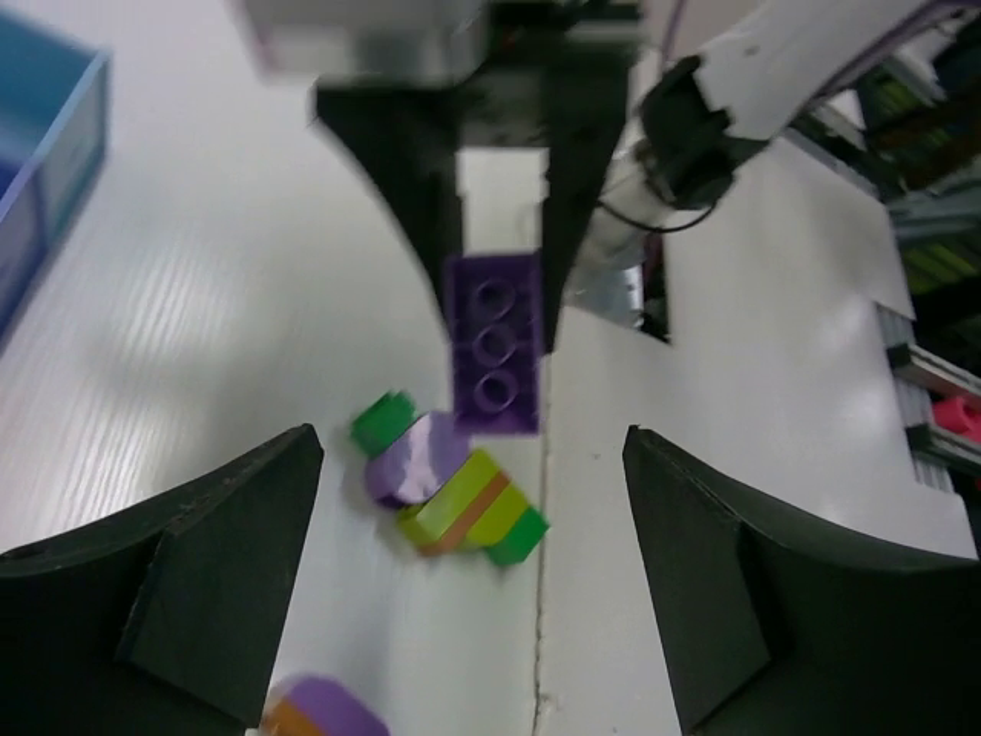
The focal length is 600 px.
> Would turning the camera right swing it toward or away from the light blue bin at (x=52, y=80)?
away from
> Suppose a gust pushed the purple brick at (x=334, y=712) leftward in the camera's view. Would that bring it nearer to the purple lego at (x=492, y=290) side to side?
no
> If we keep only the pixel columns to the left of the purple brick at (x=334, y=712)'s center, is the purple lego at (x=492, y=290)'s center kept?
no
> For someone standing in front of the camera and facing it, is the light blue bin at (x=52, y=80) to their left or right?
right
